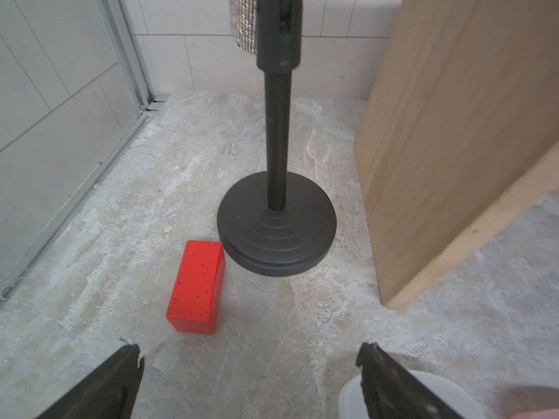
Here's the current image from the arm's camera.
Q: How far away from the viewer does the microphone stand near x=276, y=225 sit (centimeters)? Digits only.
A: 20.5
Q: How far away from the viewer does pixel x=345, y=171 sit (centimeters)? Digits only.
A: 27.7
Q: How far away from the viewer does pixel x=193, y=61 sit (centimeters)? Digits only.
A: 38.5
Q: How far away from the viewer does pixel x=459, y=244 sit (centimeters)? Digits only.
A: 12.3
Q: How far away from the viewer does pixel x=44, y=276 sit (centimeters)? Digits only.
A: 17.6
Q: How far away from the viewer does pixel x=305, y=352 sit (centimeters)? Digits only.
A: 15.8
